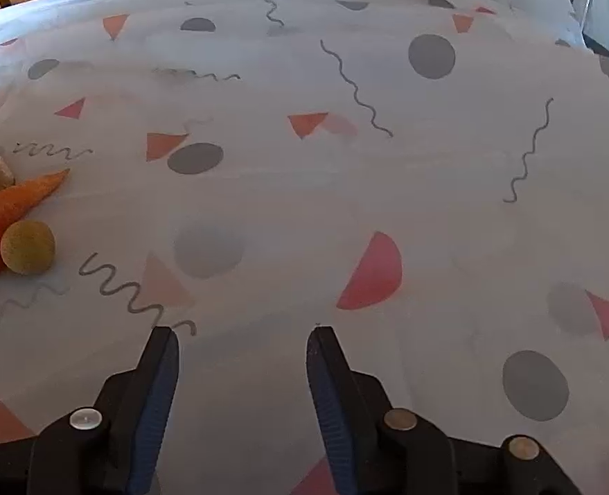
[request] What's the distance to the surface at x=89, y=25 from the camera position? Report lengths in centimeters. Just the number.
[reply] 29.6
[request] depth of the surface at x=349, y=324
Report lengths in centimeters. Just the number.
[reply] 15.5
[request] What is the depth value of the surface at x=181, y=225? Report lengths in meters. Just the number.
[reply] 0.186
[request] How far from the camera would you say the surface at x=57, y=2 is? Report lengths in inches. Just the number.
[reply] 14.1
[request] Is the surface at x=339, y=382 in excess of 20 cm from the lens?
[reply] no
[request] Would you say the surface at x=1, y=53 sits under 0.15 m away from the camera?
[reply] no
